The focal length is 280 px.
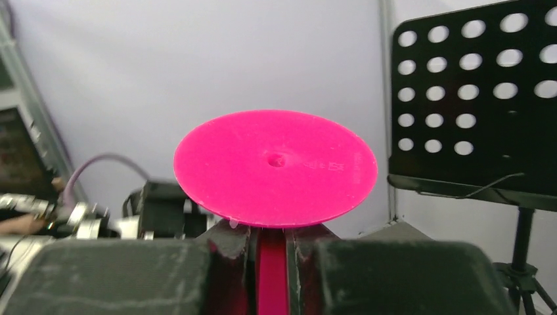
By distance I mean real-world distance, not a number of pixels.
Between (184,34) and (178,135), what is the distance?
10.84 inches

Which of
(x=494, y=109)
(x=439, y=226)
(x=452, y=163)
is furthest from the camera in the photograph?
(x=439, y=226)

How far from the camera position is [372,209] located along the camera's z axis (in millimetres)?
1147

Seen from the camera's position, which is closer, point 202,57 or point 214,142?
point 214,142

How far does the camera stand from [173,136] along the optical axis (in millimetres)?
818

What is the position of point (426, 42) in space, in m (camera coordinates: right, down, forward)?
(0.219, -0.173, 0.420)

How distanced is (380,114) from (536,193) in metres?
0.668

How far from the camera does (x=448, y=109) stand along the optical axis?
42.9 centimetres

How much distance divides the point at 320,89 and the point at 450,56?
531mm

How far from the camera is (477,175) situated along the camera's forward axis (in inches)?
17.02

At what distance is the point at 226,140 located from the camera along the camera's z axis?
0.360ft

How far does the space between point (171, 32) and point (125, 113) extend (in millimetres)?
247

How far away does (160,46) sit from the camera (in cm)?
73.8

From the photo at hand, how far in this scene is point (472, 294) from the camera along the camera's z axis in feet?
0.100

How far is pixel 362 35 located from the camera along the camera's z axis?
2.992 feet

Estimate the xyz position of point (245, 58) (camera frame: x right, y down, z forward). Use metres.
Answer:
(-0.098, -0.291, 0.820)

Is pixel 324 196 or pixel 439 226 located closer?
pixel 324 196

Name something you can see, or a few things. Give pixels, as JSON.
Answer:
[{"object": "stem", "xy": [270, 276]}]
